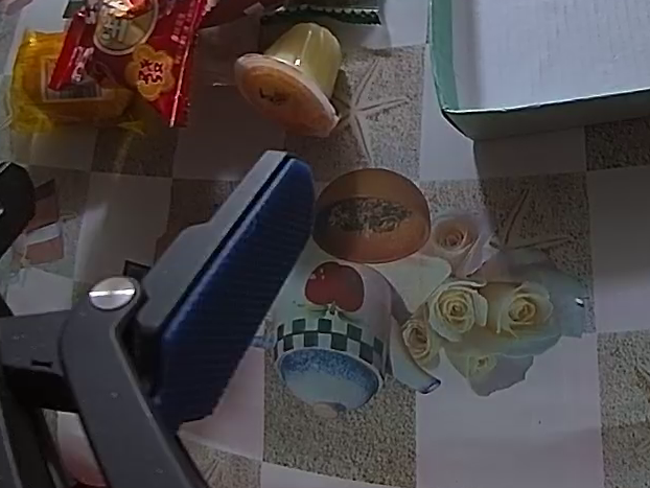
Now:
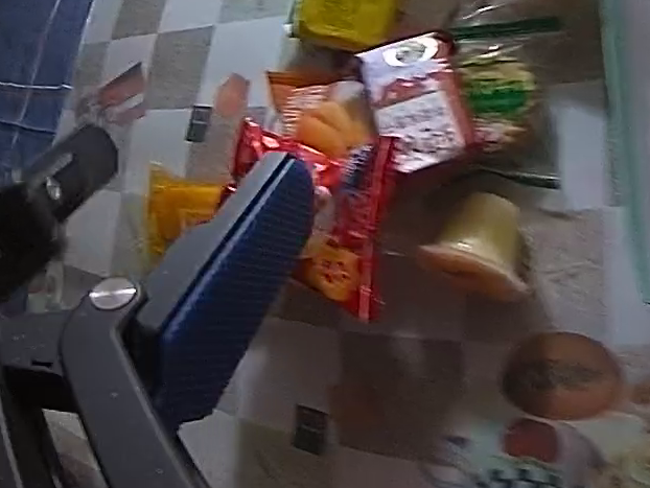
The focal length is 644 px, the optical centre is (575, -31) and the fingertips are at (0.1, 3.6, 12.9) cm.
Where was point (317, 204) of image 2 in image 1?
[145, 10]
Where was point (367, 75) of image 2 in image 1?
out of view
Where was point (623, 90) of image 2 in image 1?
out of view
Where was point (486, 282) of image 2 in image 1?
[300, 106]
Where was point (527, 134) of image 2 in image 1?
out of view
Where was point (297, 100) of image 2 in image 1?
out of view
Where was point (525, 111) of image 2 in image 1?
out of view
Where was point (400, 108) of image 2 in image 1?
out of view
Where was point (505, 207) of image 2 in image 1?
[326, 37]
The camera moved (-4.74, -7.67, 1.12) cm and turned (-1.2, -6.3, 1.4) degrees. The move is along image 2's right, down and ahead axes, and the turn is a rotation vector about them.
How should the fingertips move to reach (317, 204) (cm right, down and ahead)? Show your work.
Match in image 1: (145, 10)
Lens distortion: too large to triangulate
Depth ≈ 22.0 cm
Right of the camera ≈ -9.8 cm
Down from the camera ≈ 9.0 cm
Offset = (right, down, depth) − fingertips = (-9.8, 9.0, 22.0) − (0.1, 3.6, 12.9) = (-9.9, 5.4, 9.1) cm
Would closing now pinch that exact spot? no
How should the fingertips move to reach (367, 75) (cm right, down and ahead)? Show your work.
Match in image 1: out of view, so can't triangulate
Depth ≈ 26.7 cm
Right of the camera ≈ -9.0 cm
Down from the camera ≈ 4.6 cm
Offset = (right, down, depth) − fingertips = (-9.0, 4.6, 26.7) − (0.1, 3.6, 12.9) = (-9.1, 1.0, 13.8) cm
Would closing now pinch that exact spot? no
